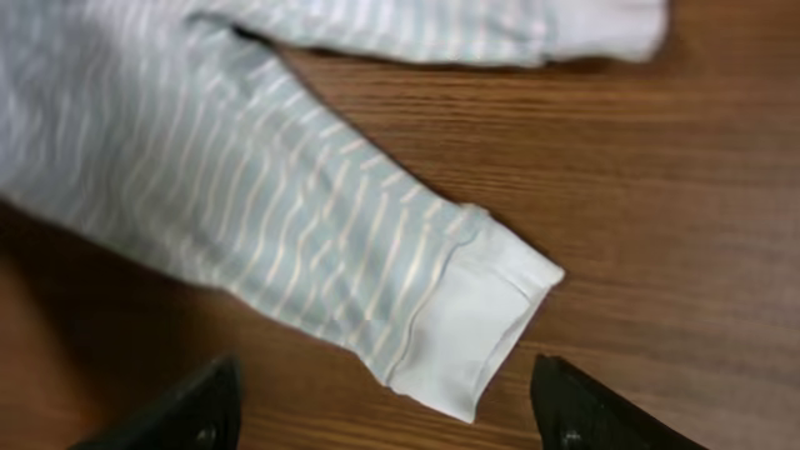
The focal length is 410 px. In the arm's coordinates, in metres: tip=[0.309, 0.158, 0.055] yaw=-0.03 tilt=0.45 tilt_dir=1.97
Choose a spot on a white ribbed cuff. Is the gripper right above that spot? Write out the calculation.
White ribbed cuff: pixel (498, 280)
Where the gripper would land: (429, 308)
Error right in the picture ≈ 0.026 m
Error up in the picture ≈ 0.013 m
Picture right, in the arm's axes = (cos(yaw), sin(yaw)) = (cos(-0.03), sin(-0.03)) = (1.000, -0.030)
Picture up, in the arm's axes = (-sin(yaw), cos(yaw)) = (0.030, 1.000)
Move = error right × picture right + error up × picture up = 0.026 × (1.000, -0.030) + 0.013 × (0.030, 1.000) = (0.026, 0.012) m
New position = tip + move = (0.309, 0.158) + (0.026, 0.012) = (0.335, 0.170) m
Distance to move = √(0.026² + 0.012²) = 0.029 m
Lined up (within 0.02 m)? 0.029 ≥ 0.02, so no
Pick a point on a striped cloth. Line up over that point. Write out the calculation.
Striped cloth: pixel (176, 151)
Where the gripper would land: (429, 308)
Error right in the picture ≈ -0.116 m
Error up in the picture ≈ 0.066 m
Picture right, in the arm's axes = (cos(yaw), sin(yaw)) = (cos(-0.03), sin(-0.03)) = (1.000, -0.030)
Picture up, in the arm's axes = (-sin(yaw), cos(yaw)) = (0.030, 1.000)
Move = error right × picture right + error up × picture up = -0.116 × (1.000, -0.030) + 0.066 × (0.030, 1.000) = (-0.114, 0.069) m
New position = tip + move = (0.309, 0.158) + (-0.114, 0.069) = (0.195, 0.227) m
Distance to move = √((-0.114)² + 0.069²) = 0.133 m
Lined up before the move (within 0.02 m)? 0.133 ≥ 0.02, so no
